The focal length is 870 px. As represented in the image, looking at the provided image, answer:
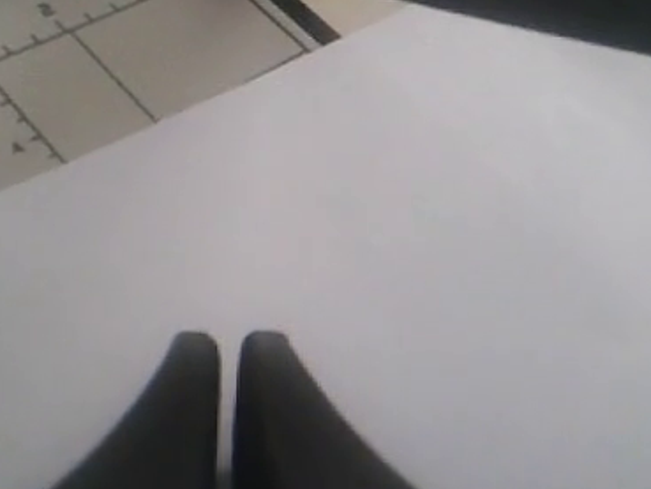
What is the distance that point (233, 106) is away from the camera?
0.565ft

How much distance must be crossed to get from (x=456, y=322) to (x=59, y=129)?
8.0 centimetres

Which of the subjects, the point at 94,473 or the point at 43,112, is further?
the point at 43,112

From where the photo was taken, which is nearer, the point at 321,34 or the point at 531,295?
the point at 531,295

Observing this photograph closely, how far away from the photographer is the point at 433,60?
0.193 m

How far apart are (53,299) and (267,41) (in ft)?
0.258

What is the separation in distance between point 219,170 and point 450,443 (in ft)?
0.207

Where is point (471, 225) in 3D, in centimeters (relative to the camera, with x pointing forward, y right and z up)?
(16.8, 2.7, 0.4)

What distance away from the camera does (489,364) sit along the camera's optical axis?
0.150 m

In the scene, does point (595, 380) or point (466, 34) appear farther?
point (466, 34)

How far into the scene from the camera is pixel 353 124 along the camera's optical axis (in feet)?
0.578

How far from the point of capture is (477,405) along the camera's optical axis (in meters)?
0.145

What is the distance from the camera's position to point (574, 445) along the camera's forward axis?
145mm

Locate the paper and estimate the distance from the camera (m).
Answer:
[419,219], 0.165 m

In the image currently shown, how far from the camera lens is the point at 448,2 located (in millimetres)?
166

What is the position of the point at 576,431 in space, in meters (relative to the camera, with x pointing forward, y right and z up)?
(0.147, 0.040, -0.030)

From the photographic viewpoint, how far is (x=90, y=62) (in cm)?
17.0

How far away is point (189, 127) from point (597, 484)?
0.306 ft
